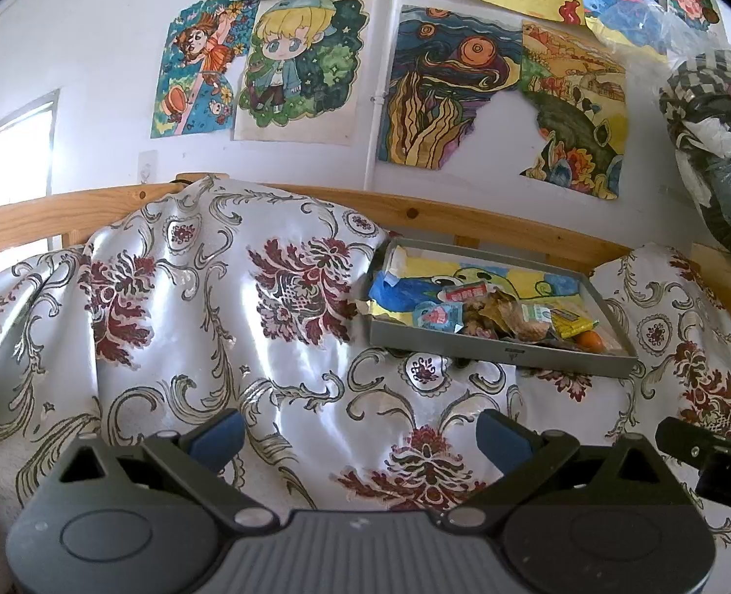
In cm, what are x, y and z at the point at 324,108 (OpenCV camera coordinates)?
(-8.1, -38.7, 66.6)

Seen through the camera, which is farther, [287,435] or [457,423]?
[457,423]

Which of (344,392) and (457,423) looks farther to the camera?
(344,392)

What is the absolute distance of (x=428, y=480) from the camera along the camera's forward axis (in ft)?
0.921

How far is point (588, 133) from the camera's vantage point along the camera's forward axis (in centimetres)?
60.4

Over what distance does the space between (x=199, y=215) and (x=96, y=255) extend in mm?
157

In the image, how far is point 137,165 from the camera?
2.443ft

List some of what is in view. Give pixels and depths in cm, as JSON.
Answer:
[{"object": "shallow grey tray", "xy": [499, 352], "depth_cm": 38.9}, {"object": "small orange fruit", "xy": [589, 341], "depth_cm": 38.5}, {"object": "floral cloth", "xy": [270, 337], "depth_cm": 36.9}]

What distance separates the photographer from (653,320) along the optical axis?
425mm

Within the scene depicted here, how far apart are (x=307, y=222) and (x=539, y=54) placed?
0.610 meters

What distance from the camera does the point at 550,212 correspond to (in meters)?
0.670

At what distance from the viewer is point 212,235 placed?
1.344 ft

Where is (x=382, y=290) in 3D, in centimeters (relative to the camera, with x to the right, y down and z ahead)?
(2.2, -0.9, 47.0)

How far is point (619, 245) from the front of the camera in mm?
600

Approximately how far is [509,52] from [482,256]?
17.86 inches

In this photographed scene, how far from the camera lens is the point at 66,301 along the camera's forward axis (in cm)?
24.9

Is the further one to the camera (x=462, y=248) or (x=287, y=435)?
(x=462, y=248)

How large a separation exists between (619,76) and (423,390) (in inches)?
31.92
